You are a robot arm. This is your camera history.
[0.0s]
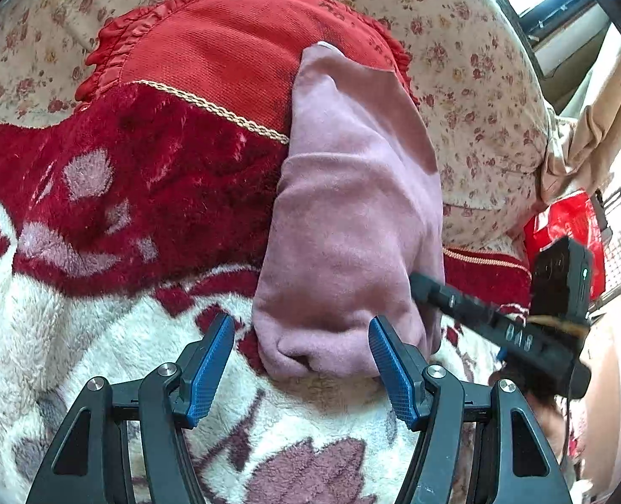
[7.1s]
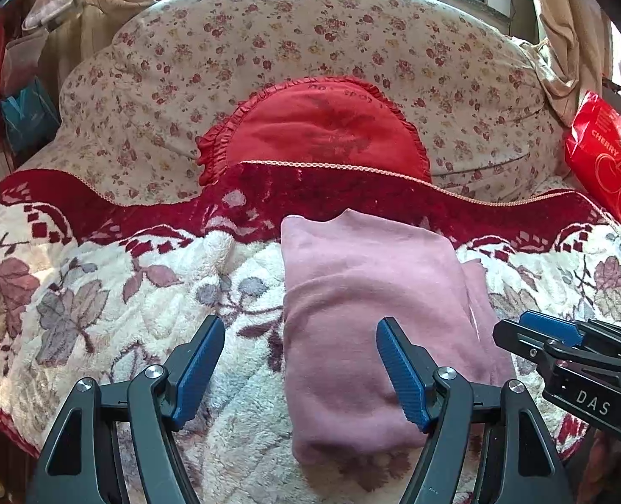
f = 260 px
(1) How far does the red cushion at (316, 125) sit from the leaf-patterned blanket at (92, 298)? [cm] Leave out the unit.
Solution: 37.7
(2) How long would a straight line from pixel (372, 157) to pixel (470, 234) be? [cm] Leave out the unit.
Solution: 20.8
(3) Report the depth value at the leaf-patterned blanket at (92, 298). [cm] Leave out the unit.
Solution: 19.7
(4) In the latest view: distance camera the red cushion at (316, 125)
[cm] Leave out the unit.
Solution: 36.6
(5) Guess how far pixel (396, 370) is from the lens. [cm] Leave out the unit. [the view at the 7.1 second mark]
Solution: 8.6
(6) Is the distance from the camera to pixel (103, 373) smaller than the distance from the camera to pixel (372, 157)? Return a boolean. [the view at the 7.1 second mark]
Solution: True
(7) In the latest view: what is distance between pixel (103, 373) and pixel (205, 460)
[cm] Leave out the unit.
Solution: 11.2
